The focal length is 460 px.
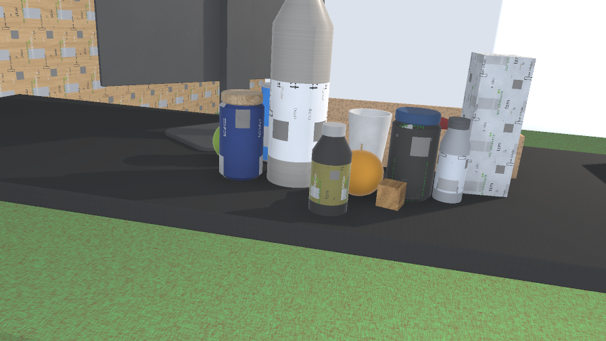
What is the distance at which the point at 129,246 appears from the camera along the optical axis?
78.79 inches

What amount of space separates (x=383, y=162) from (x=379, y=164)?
0.17 m

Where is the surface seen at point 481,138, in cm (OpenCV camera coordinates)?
(26.4, -4.8, 67.6)

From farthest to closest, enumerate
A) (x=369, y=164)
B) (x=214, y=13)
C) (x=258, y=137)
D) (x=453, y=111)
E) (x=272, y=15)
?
(x=453, y=111)
(x=272, y=15)
(x=214, y=13)
(x=258, y=137)
(x=369, y=164)

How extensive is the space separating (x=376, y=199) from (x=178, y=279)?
1.34 metres

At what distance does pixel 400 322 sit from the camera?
5.256 feet

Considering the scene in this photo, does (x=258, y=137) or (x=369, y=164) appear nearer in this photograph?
(x=369, y=164)

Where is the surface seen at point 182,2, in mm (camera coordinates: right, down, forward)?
(-212, -297, 807)

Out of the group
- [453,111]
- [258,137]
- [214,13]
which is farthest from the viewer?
[453,111]

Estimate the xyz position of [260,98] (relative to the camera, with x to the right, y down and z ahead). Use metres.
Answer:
(-0.063, -0.107, 0.678)

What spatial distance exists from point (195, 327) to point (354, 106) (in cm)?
94.1

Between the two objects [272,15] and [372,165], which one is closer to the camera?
[372,165]

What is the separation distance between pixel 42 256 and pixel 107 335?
644 mm

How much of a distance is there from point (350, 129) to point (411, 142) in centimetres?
12.9

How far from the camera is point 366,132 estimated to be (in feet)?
2.32

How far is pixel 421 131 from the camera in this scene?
0.62 metres

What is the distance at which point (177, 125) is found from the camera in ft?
3.35

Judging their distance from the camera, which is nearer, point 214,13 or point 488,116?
point 488,116

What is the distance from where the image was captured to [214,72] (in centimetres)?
88.8

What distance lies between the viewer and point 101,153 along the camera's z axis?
2.596 feet

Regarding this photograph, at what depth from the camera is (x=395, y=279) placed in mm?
1871

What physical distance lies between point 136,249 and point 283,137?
1.53 metres

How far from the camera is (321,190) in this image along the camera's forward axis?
58.3 cm
